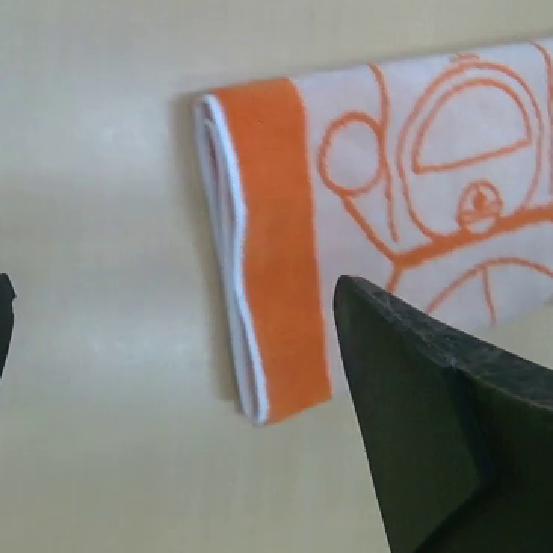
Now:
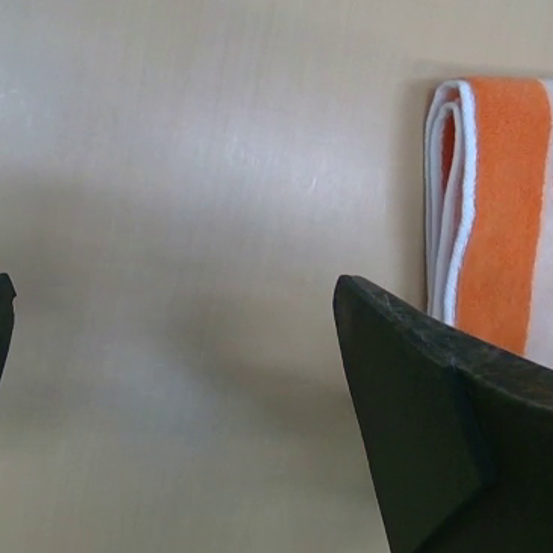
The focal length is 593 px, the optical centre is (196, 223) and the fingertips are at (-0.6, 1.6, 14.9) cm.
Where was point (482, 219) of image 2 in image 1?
[255, 213]
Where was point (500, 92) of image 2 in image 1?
[250, 98]
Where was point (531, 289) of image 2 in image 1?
[315, 262]
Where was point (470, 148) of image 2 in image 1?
[230, 155]
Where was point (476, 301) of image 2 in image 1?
[264, 281]
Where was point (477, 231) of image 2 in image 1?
[252, 224]
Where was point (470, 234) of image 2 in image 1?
[246, 228]
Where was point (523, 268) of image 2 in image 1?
[304, 245]
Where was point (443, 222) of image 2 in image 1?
[222, 221]
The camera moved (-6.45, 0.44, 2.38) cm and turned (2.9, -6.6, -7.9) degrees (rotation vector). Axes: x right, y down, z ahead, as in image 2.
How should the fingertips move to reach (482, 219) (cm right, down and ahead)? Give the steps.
In image 1: (255, 213)
Lens distortion: small
Corrected for the turn = (255, 213) rotated by (-2.9, 6.6, 7.9) degrees = (324, 256)
Parallax in x = 324 − 482 = -158 px
Pixels from centre = 324 − 196 = 128 px
Depth = (focal length × move right − pixels from centre × move ahead) / parallax = (593 × (-6.45) − 128 × 2.38) / (-158) = (-3824.85 − 304.64) / (-158) = -4129.49 / (-158) = 26.1 cm
Right of the camera = (x − centre x) × depth / focal length = (482 − 196) × 26.1 / 593 = 12.6 cm
Down from the camera = (y − centre y) × depth / focal length = (219 − 223) × 26.1 / 593 = -0.2 cm
Offset = (right, down, depth) − fingertips = (12.6, -0.2, 26.1) − (-0.6, 1.6, 14.9) = (13.2, -1.8, 11.2) cm
Between the fingers? no
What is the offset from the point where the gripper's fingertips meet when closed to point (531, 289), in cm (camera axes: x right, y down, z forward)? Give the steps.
In image 1: (315, 262)
Lens distortion: small
Corrected for the turn = (315, 262) rotated by (-2.9, 6.6, 7.9) degrees = (380, 315)
Parallax in x = 380 − 531 = -151 px
Pixels from centre = 380 − 196 = 184 px
Depth = (focal length × move right − pixels from centre × move ahead) / parallax = (593 × (-6.45) − 184 × 2.38) / (-151) = (-3824.85 − 437.92) / (-151) = -4262.77 / (-151) = 28.2 cm
Right of the camera ≈ 16.1 cm
Down from the camera ≈ 3.2 cm
Offset = (right, down, depth) − fingertips = (16.1, 3.2, 28.2) − (-0.6, 1.6, 14.9) = (16.7, 1.6, 13.3) cm
Between the fingers? no
